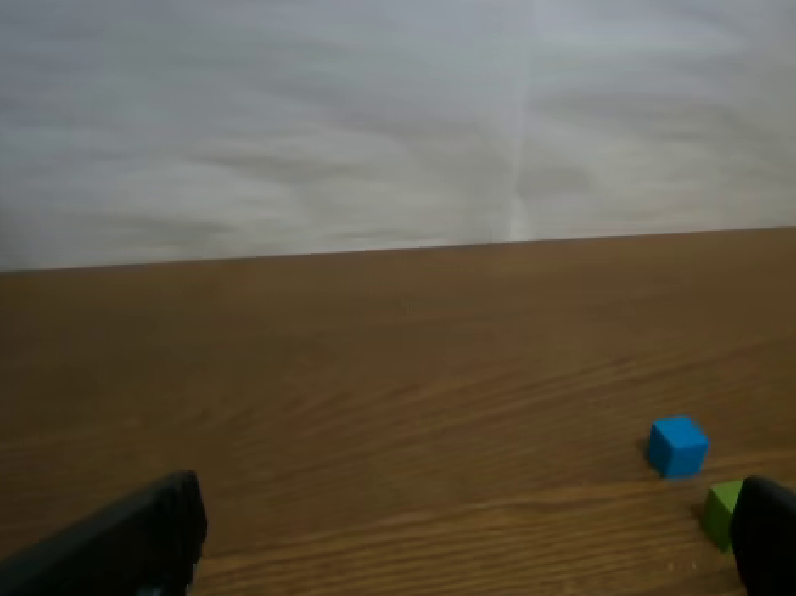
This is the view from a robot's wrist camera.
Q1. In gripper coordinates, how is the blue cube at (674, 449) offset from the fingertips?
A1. 120 millimeters to the right, 159 millimeters down and 205 millimeters forward.

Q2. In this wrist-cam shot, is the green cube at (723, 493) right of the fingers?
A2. Yes.

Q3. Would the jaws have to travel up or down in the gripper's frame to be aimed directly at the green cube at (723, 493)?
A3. Down.

